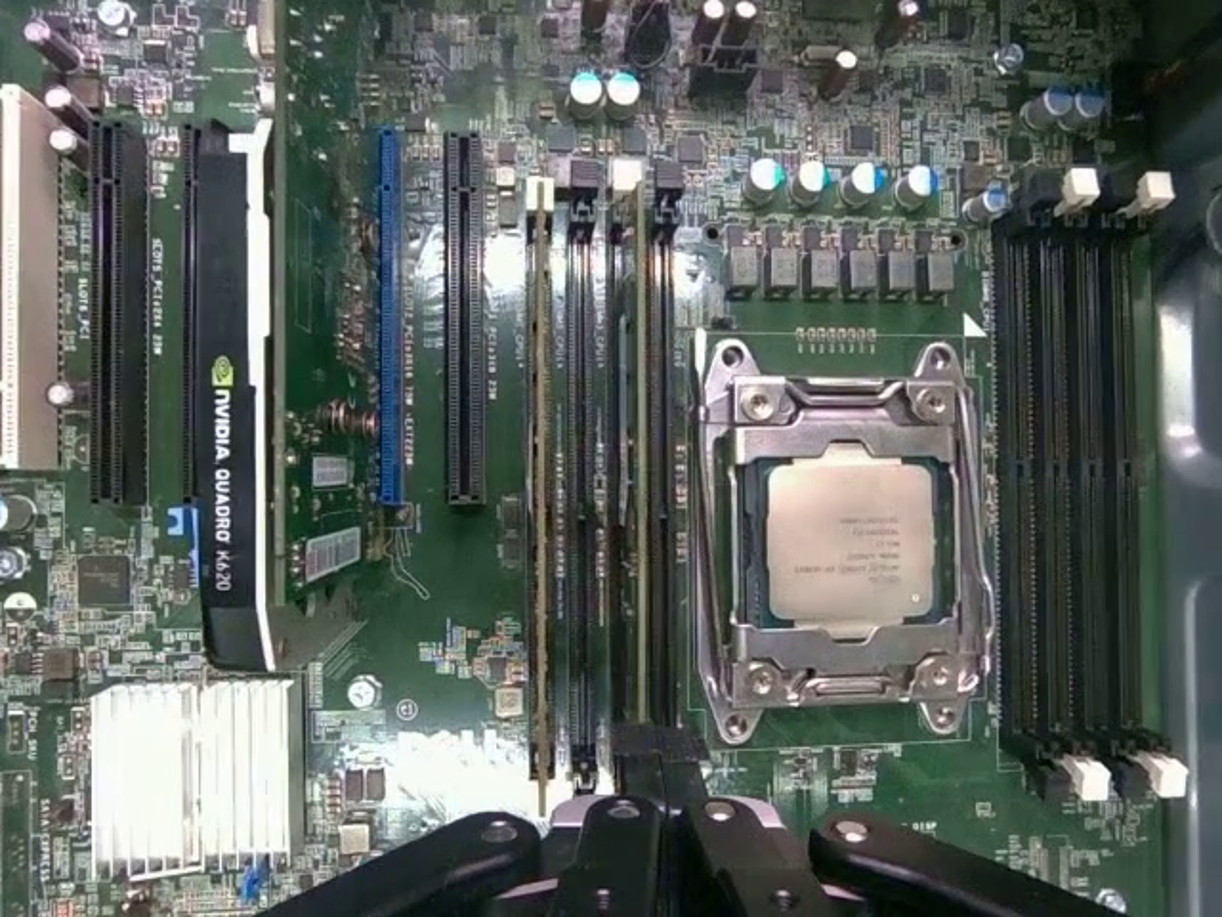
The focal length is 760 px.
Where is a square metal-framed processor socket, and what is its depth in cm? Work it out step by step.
Location: (850, 535)
Edges: (695, 538), (982, 538)
Size in the image = 982 − 695 = 287 px
True size ≈ 7.6 cm
Depth = focal length × true size ÷ size in the image = 760 × 7.6 ÷ 287 = 20.1 cm
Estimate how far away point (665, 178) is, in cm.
17.5
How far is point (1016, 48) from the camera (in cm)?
20.1
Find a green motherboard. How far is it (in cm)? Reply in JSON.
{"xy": [459, 631], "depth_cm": 18.8}
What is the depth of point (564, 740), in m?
0.188
